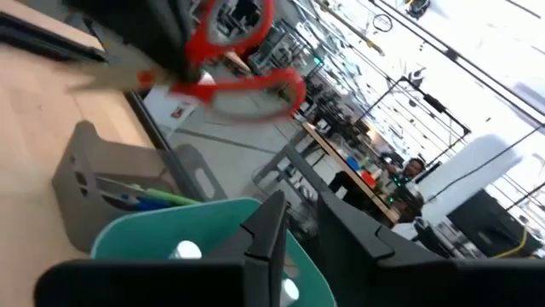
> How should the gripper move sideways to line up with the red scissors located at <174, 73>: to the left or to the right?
left
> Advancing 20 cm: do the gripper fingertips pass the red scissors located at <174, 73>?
yes
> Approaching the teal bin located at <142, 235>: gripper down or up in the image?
down
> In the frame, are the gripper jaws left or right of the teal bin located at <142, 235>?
right
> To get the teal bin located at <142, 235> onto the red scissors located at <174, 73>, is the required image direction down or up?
up
